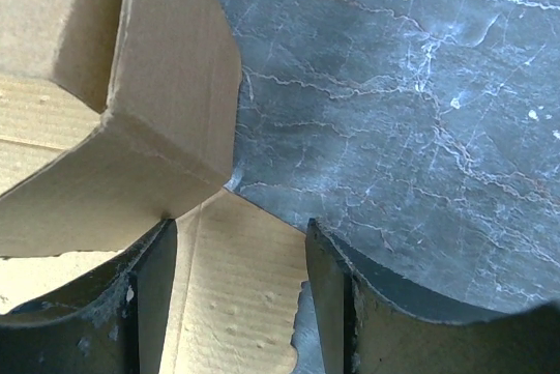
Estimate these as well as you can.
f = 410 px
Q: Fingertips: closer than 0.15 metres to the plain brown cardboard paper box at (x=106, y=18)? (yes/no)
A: Yes
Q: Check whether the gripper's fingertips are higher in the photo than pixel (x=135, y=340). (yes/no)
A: Yes
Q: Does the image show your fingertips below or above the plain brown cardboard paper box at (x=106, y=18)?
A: Below
